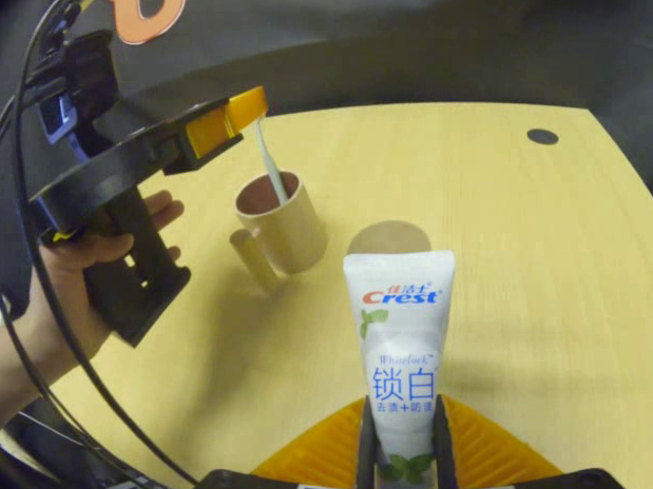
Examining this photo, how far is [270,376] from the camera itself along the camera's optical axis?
29.4 cm

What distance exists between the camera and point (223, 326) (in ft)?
1.141

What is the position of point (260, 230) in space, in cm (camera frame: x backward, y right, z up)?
(-32.2, -6.4, 1.5)

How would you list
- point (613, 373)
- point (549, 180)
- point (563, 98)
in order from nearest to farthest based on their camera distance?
point (613, 373) → point (549, 180) → point (563, 98)

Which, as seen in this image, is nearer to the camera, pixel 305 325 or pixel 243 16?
pixel 305 325

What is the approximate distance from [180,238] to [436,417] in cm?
45.3

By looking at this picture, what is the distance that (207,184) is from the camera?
1.848ft

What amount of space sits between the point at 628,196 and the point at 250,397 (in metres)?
0.538

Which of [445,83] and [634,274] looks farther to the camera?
[445,83]

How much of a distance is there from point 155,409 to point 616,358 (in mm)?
466

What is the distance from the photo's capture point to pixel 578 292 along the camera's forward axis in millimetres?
263

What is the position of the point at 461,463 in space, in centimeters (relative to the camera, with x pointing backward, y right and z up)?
(-8.0, 3.7, -7.9)

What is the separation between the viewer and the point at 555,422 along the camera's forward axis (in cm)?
19.1

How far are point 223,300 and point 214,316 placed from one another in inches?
0.91

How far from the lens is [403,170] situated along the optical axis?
0.458 m

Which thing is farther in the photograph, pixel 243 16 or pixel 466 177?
pixel 243 16

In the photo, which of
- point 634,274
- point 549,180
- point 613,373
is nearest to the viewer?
point 613,373

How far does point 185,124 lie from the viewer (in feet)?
0.667

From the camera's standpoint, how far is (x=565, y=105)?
0.509 m

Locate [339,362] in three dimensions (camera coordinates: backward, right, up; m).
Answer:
(-0.288, 0.007, -0.118)

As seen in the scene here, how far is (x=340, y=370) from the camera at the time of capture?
0.926ft

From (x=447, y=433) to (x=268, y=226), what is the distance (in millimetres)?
259

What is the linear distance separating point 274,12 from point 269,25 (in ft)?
0.115
